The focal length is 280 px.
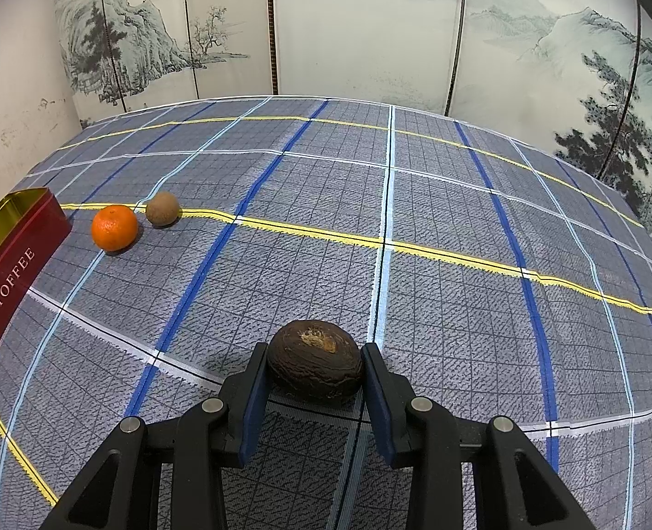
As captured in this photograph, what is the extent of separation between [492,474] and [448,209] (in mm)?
194

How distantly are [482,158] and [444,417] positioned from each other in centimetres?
32.2

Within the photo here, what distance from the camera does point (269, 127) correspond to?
1.034 ft

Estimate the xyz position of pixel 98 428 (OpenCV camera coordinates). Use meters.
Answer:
(-0.111, 0.079, 0.087)

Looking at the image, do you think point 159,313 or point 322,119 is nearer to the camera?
point 159,313

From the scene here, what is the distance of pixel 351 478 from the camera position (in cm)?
8.8

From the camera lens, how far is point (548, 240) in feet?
0.631

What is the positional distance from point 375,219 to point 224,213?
108mm

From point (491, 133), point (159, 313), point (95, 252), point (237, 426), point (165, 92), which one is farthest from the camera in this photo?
point (165, 92)

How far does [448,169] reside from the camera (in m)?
0.255

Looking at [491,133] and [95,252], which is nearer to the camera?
[95,252]

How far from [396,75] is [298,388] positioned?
0.778 metres

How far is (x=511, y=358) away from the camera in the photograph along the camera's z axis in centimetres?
12.3

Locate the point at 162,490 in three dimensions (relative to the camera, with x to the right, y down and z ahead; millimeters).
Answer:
(-68, 94, 75)

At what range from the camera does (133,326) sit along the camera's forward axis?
129mm

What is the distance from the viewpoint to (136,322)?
0.131m

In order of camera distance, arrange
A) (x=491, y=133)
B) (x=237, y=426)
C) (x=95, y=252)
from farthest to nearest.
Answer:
1. (x=491, y=133)
2. (x=95, y=252)
3. (x=237, y=426)

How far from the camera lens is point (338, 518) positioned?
0.076m

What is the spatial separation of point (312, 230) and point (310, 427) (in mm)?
120

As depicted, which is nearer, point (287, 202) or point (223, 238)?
point (223, 238)

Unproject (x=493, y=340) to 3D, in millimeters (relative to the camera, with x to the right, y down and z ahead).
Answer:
(92, 40, 131)

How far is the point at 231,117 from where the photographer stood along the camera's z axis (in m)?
0.351

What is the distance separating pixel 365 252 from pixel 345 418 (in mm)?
99
